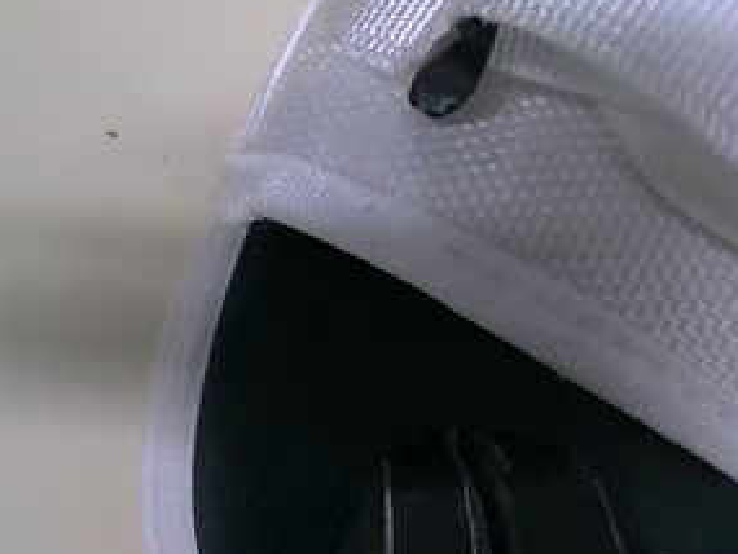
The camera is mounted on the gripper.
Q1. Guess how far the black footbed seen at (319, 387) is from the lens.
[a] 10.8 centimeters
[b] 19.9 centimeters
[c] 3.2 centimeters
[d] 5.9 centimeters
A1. a

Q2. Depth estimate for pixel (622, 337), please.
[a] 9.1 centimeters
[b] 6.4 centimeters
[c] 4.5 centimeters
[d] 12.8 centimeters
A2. a

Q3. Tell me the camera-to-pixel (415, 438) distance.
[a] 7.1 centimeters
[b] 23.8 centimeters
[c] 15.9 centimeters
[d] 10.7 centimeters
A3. d

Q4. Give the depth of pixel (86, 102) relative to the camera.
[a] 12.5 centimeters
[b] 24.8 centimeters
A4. a

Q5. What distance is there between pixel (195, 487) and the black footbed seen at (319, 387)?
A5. 1.7 centimeters

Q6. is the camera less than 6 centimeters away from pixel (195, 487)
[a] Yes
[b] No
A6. b

